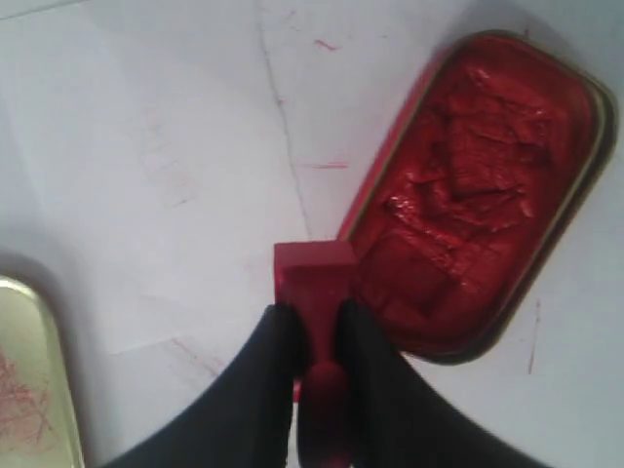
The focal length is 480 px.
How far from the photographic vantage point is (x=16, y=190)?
0.199 m

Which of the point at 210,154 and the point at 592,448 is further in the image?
the point at 592,448

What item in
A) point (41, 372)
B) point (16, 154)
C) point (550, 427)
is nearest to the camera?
point (16, 154)

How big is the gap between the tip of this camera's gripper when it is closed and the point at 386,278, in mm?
97

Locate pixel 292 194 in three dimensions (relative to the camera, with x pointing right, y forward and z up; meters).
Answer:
(-0.008, 0.208, 0.008)

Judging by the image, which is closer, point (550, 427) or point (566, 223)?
point (566, 223)

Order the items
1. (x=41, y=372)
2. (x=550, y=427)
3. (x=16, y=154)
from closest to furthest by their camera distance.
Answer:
1. (x=16, y=154)
2. (x=41, y=372)
3. (x=550, y=427)

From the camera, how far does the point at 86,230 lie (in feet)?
0.673

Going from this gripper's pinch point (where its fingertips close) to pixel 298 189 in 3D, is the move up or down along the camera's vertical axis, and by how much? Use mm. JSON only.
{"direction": "up", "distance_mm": 42}

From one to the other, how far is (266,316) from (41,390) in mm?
167

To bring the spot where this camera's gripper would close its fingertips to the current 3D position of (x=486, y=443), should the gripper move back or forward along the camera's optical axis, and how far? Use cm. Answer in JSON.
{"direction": "back", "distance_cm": 5.5}

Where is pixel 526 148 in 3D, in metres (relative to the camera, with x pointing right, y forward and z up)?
(0.090, 0.203, 0.027)

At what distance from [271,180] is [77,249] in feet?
0.287

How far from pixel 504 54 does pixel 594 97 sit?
0.045 m

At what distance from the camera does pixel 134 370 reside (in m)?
0.221

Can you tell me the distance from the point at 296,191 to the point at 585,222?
133 mm

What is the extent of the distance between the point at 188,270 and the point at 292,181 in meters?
0.061

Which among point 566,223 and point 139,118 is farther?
point 566,223

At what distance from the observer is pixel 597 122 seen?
203mm

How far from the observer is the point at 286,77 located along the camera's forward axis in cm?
19.8

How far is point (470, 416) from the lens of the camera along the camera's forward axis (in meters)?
0.242

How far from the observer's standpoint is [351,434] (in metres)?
0.097

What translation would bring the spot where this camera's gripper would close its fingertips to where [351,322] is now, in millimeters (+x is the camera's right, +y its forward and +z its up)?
(7, -16, 8)

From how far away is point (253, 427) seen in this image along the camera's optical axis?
0.068 metres

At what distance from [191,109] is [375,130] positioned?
0.254ft

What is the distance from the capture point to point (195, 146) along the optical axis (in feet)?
0.659

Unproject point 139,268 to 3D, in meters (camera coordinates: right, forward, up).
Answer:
(-0.074, 0.210, -0.025)
